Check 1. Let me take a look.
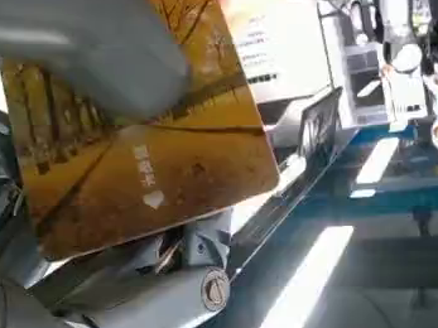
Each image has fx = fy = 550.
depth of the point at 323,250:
12.2 feet
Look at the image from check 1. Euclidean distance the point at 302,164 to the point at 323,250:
5.3 feet
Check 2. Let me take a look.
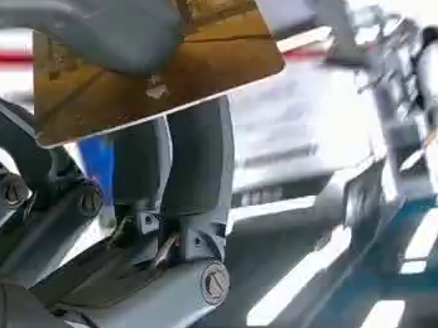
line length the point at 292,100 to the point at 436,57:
12.4 feet
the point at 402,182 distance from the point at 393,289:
5.3 feet
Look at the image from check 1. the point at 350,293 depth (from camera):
11.6 feet
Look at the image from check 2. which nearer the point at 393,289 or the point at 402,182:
the point at 393,289
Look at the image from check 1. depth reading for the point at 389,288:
11.6 feet
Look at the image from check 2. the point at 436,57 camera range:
5.9 feet
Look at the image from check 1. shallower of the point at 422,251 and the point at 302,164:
the point at 422,251
